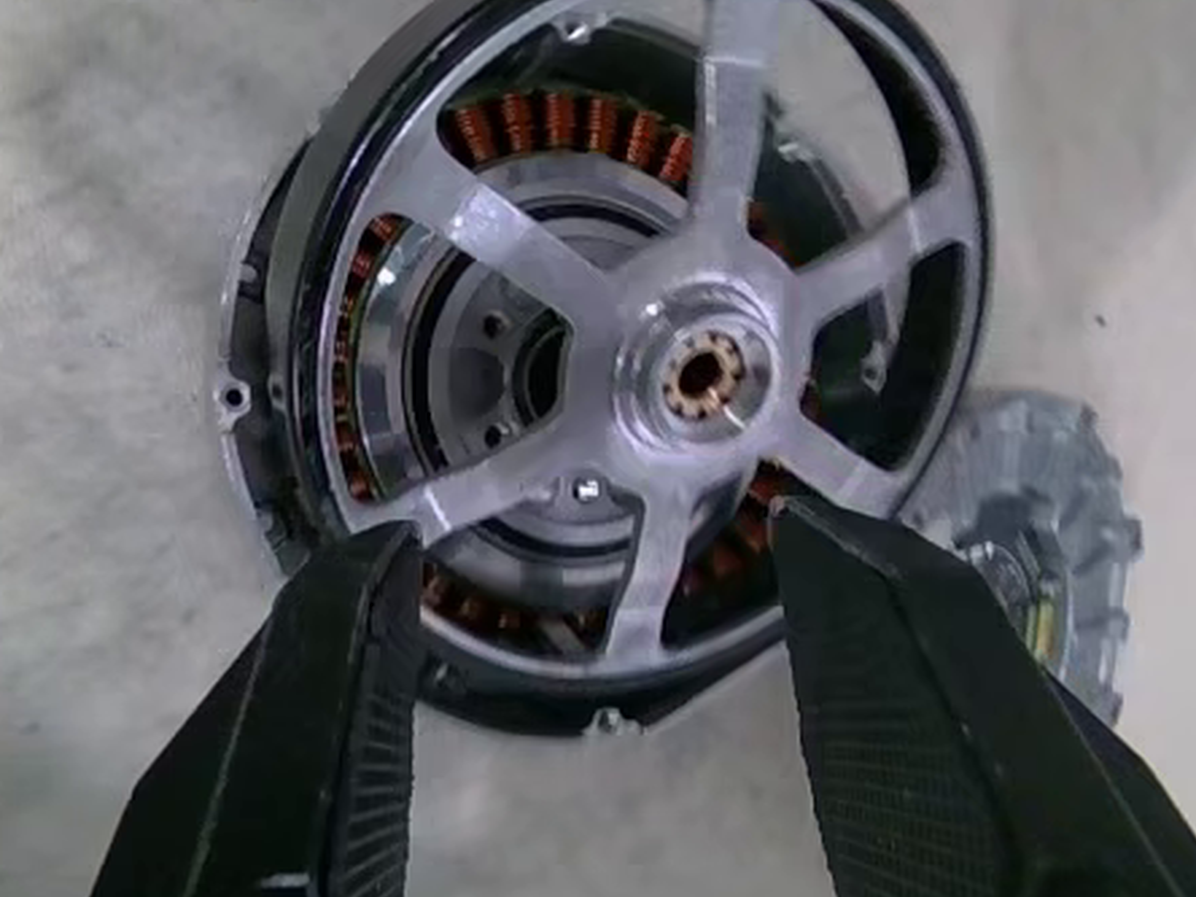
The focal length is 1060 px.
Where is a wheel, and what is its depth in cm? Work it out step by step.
Pixel: (564, 300)
Opposite edges: (355, 77), (817, 490)
Span in pixels = √((817 - 355)² + (490 - 77)²) = 620 px
True span ≈ 6.7 cm
Distance from the camera = focal length · true span / span in pixels = 1060 · 6.7 / 620 = 11.5 cm
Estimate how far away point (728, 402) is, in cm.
11.4
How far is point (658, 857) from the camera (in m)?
0.153
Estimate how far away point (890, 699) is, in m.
0.072
